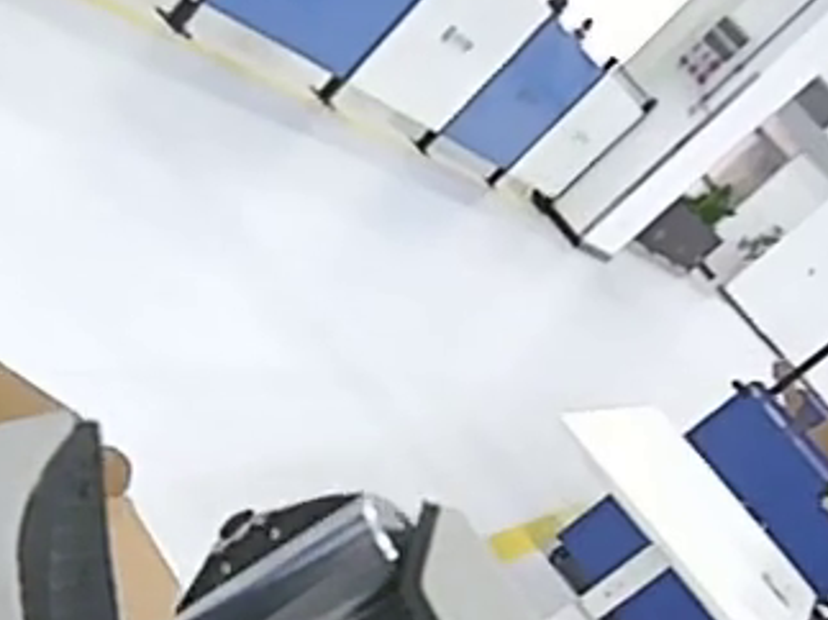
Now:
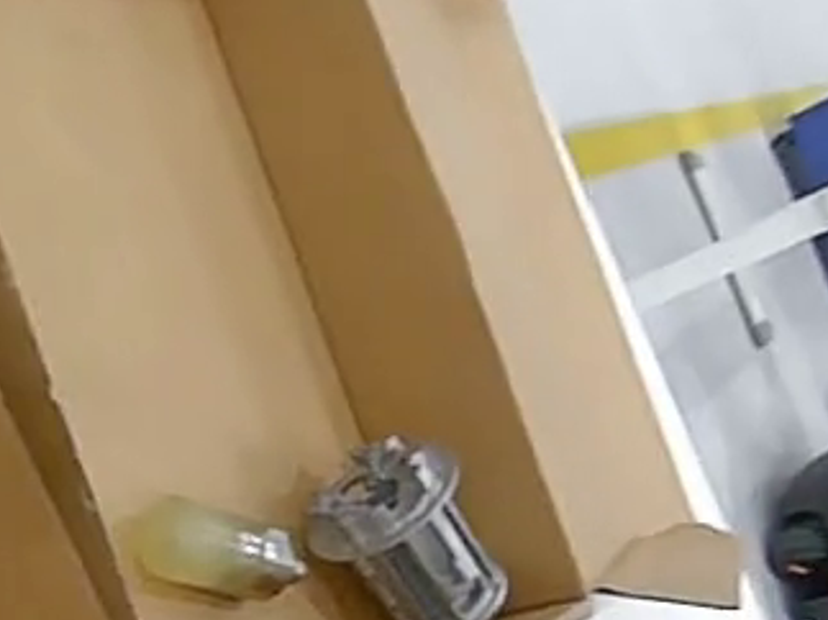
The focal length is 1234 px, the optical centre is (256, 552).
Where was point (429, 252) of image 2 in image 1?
out of view
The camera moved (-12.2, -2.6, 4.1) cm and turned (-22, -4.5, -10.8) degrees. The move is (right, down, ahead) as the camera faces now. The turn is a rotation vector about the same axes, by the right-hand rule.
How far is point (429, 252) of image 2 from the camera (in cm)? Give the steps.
Match in image 1: out of view, so can't triangulate
Estimated depth ~ 44.7 cm
